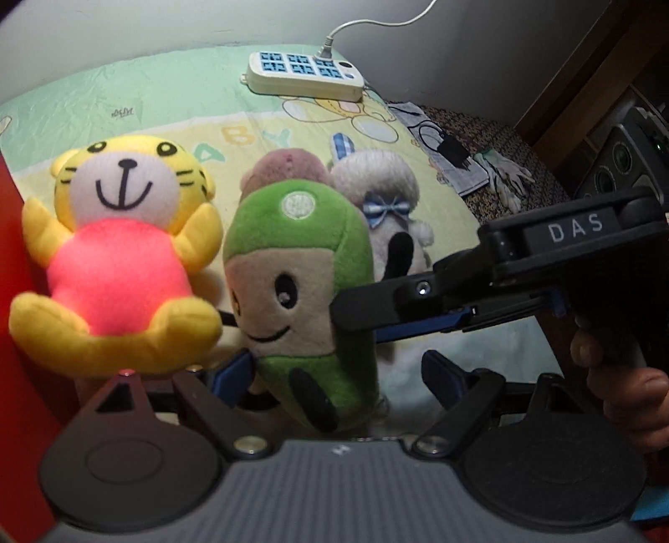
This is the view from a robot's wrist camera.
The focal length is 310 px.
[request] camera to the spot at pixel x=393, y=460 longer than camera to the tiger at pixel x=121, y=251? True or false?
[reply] false
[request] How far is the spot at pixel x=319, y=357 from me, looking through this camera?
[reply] about 124 mm
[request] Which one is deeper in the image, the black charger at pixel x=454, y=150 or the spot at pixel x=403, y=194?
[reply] the black charger at pixel x=454, y=150
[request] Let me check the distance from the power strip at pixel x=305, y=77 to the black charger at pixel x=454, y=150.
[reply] about 394 mm
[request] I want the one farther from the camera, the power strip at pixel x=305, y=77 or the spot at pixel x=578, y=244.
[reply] the power strip at pixel x=305, y=77
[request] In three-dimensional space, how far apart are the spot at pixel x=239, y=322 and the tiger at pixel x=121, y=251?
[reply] about 81 mm
